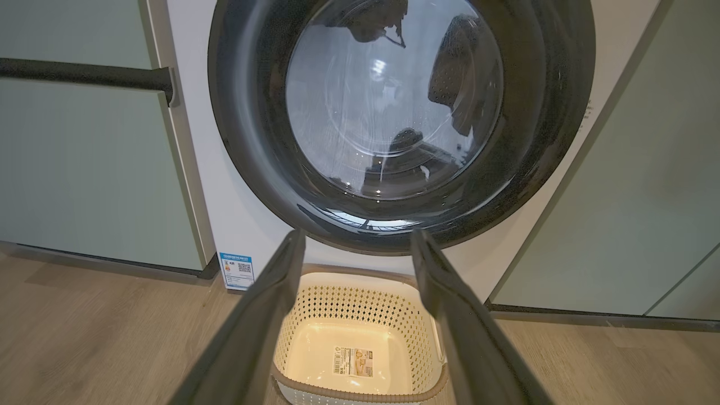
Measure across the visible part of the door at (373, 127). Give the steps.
Real size ≈ 47.4 cm
Edge pixels: (218, 127), (577, 127)
Size in pixels = 577 − 218 = 359 px
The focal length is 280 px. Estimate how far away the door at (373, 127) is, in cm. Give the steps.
Depth = focal length × real size ÷ size in pixels = 280 × 47.4 ÷ 359 = 37.0 cm
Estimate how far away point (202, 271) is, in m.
0.65
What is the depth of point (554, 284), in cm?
58.0
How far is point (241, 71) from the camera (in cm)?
34.4
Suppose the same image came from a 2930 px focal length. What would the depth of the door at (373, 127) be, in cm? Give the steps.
Depth = focal length × real size ÷ size in pixels = 2930 × 47.4 ÷ 359 = 386.9 cm
